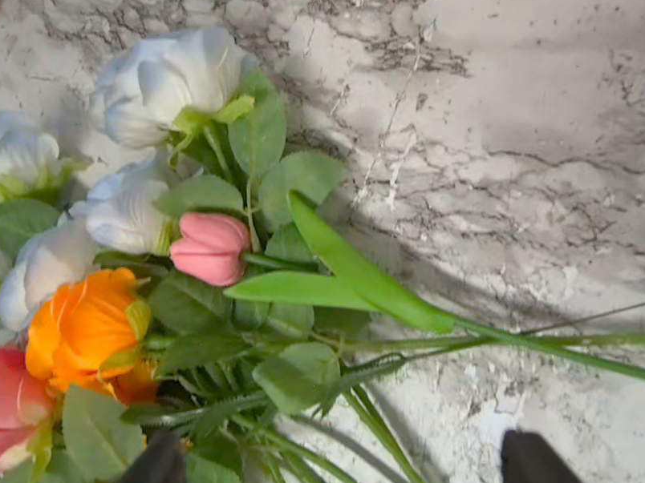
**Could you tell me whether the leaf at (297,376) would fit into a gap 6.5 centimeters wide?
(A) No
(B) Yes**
B

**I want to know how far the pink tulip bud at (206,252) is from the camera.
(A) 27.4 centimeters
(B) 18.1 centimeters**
A

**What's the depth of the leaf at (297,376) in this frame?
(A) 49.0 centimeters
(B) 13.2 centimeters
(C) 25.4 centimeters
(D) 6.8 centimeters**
C

